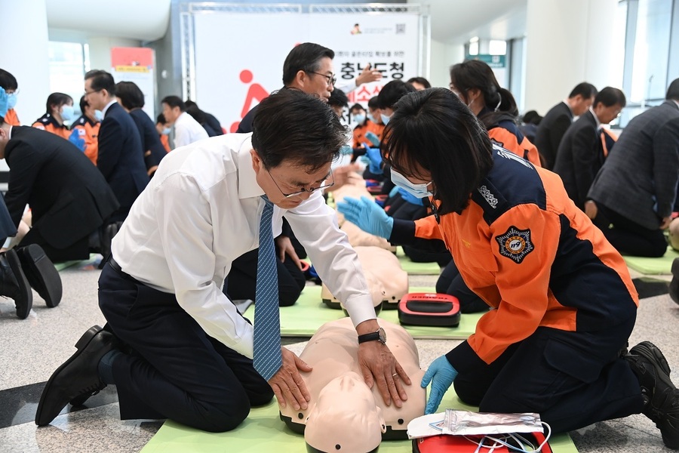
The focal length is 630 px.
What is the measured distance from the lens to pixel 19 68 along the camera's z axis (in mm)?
7598

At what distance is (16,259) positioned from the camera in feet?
9.88

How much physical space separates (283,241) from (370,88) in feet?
19.2

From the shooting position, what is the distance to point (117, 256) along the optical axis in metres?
1.91

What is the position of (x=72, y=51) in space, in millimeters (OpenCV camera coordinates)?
(-5246, -3436, 12430)

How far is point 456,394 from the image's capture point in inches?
82.6

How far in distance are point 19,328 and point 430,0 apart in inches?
355

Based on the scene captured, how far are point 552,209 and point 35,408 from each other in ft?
5.69

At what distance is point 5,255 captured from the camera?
303cm

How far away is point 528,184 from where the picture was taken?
5.18 ft

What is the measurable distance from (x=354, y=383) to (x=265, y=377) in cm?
25

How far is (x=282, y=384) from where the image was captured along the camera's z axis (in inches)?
68.2

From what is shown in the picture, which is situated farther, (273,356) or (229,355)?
(229,355)

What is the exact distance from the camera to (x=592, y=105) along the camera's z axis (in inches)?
191

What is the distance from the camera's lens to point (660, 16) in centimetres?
838

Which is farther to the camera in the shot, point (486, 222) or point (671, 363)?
point (671, 363)

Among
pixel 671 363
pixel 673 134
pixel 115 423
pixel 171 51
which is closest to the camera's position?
pixel 115 423

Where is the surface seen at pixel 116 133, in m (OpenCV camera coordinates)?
(-1.59, -0.67, 4.52)

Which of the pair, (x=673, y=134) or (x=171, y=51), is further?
(x=171, y=51)

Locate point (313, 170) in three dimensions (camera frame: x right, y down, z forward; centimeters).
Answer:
(-6, -14, 156)

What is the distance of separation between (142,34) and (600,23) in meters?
7.07

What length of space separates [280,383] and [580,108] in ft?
15.9

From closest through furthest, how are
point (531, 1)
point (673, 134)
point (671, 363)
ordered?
point (671, 363)
point (673, 134)
point (531, 1)
